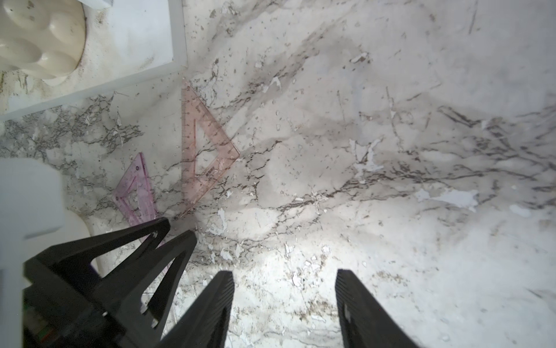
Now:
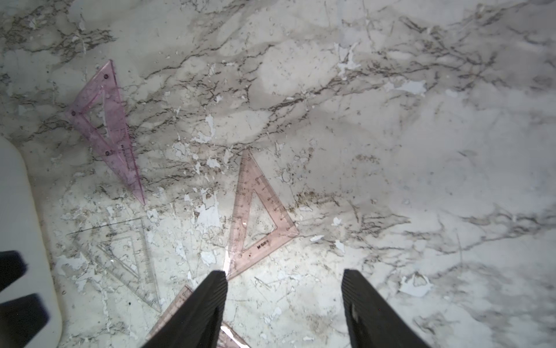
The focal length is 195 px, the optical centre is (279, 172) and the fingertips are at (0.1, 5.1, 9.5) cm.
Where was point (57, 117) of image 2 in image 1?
[107, 198]
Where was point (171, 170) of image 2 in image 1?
[191, 256]
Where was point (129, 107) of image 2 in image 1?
[156, 195]
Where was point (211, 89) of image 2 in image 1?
[221, 183]
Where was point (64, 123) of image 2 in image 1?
[112, 204]
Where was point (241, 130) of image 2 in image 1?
[250, 227]
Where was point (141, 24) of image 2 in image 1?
[161, 119]
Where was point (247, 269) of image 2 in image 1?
out of view
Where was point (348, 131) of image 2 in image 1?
[367, 243]
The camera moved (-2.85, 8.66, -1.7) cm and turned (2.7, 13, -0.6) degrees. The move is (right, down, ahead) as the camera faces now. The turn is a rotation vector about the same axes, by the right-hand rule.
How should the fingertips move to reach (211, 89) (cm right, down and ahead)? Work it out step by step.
Same point in image 1: (221, 183)
Lens distortion: small
Without the rotation = (221, 183) rotated by (-2.7, -13, 0.6) degrees = (168, 193)
Shift in y = 193 − 89 = 104 px
Pixels from centre = 193 − 172 = 21 px
Depth = (focal length × move down − pixels from centre × move ahead) / shift = (195 × 8.66 − 21 × (-1.7)) / 104 = (1688.7 − (-35.7)) / 104 = 1724.4 / 104 = 16.6 cm
Right of the camera ≈ -5.8 cm
Down from the camera ≈ -6.6 cm
Offset = (right, down, depth) − fingertips = (-5.8, -6.6, 16.6) − (0.1, 5.1, 9.5) = (-5.9, -11.7, 7.1) cm
Between the fingers? no
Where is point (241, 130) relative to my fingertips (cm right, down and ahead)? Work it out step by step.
Same point in image 1: (250, 227)
Lens distortion: small
Without the rotation = (250, 227) rotated by (-2.7, -13, 0.6) degrees = (201, 240)
Shift in y = 240 − 130 = 110 px
Pixels from centre = 240 − 172 = 68 px
Depth = (focal length × move down − pixels from centre × move ahead) / shift = (195 × 8.66 − 68 × (-1.7)) / 110 = (1688.7 − (-115.6)) / 110 = 1804.3 / 110 = 16.4 cm
Right of the camera ≈ -3.2 cm
Down from the camera ≈ -3.3 cm
Offset = (right, down, depth) − fingertips = (-3.2, -3.3, 16.4) − (0.1, 5.1, 9.5) = (-3.3, -8.4, 6.9) cm
Between the fingers? no
